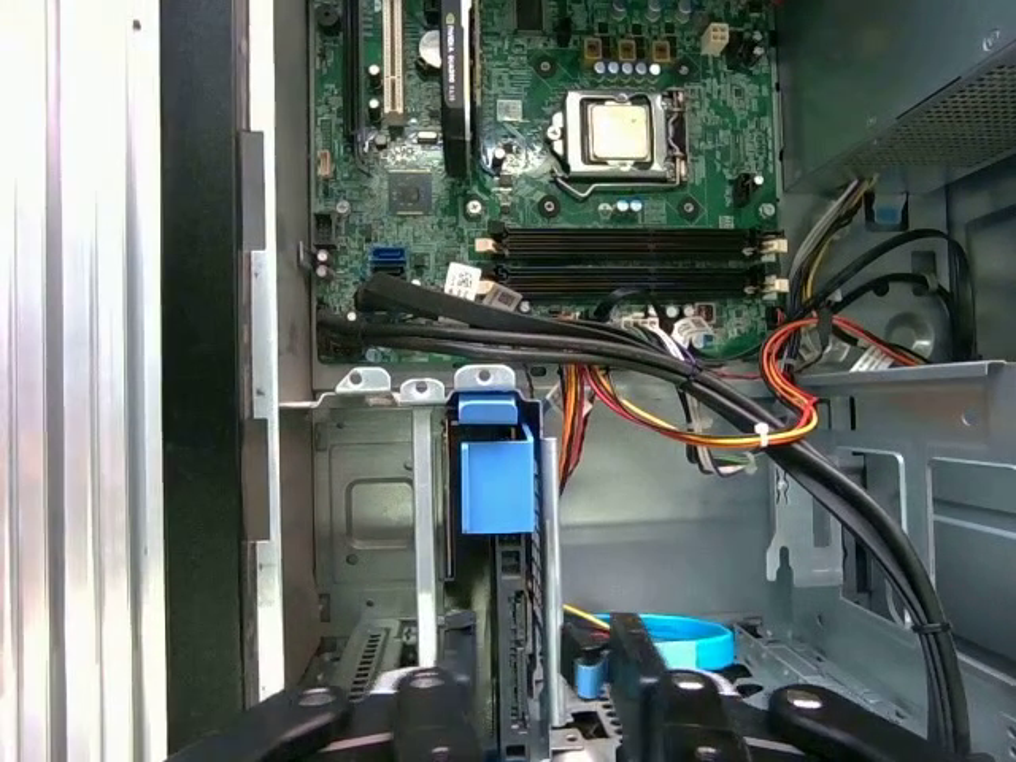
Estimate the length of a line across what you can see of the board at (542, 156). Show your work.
Real span: about 24.6 cm
Edges: (311, 156), (775, 156)
Apparent span = 775 - 311 = 464 px
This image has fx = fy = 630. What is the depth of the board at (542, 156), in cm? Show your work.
Depth = focal length * real span / apparent span = 630 * 24.6 / 464 = 33.4 cm
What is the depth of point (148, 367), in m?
0.323
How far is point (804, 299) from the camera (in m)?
0.328
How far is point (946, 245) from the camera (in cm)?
35.5
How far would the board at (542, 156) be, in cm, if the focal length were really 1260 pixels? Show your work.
Depth = focal length * real span / apparent span = 1260 * 24.6 / 464 = 66.8 cm
